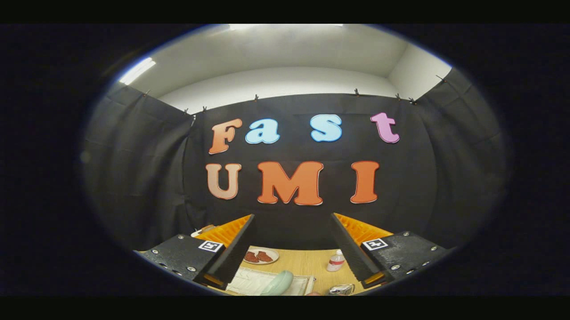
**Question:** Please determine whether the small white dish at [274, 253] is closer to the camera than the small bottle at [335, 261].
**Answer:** no

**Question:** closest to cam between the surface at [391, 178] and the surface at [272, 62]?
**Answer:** surface at [391, 178]

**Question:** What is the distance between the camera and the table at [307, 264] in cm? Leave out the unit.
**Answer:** 58.4

